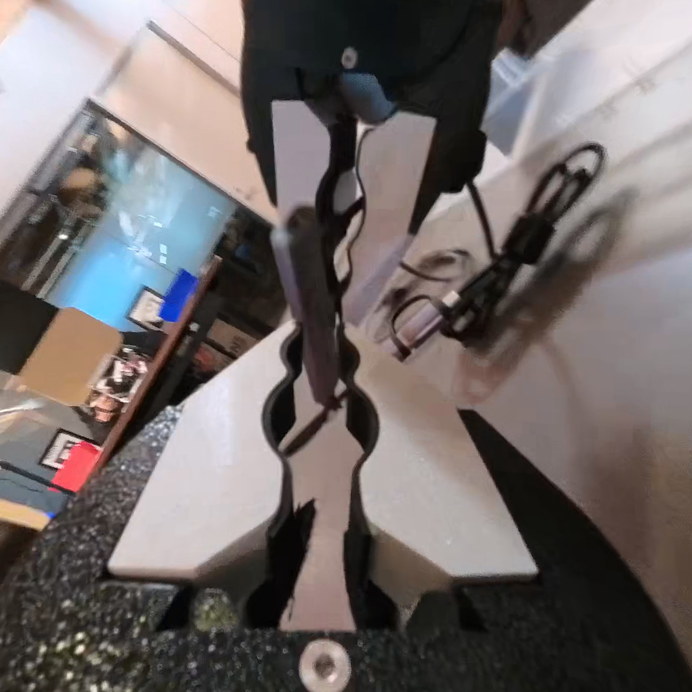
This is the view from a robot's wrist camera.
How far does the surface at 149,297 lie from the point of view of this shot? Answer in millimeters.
2636 mm
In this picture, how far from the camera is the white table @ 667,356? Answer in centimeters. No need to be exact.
18 cm
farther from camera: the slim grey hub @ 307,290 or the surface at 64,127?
the surface at 64,127
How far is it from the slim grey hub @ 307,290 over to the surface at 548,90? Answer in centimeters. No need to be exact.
37 cm
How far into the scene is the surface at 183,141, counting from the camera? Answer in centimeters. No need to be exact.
404 cm
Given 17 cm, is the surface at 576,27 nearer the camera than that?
nope
